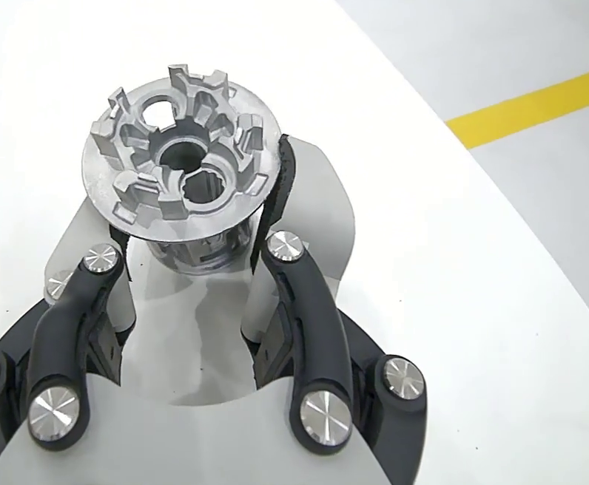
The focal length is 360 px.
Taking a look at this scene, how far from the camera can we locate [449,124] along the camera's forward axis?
100.1 centimetres

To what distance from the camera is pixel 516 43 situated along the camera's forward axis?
3.838 ft

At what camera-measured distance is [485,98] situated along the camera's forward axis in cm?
105.3

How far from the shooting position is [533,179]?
96.3 cm

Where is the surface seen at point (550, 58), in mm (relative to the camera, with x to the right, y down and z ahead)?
(797, -560, 1159)

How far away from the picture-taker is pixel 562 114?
106.2 centimetres

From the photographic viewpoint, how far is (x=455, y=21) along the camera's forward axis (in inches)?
46.45

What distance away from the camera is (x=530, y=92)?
1084 mm

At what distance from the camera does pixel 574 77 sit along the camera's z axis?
1.14 metres

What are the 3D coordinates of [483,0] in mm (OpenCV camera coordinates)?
(674, -838, 1245)

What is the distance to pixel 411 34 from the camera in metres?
1.13

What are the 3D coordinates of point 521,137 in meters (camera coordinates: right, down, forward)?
(0.583, -0.270, 1.011)
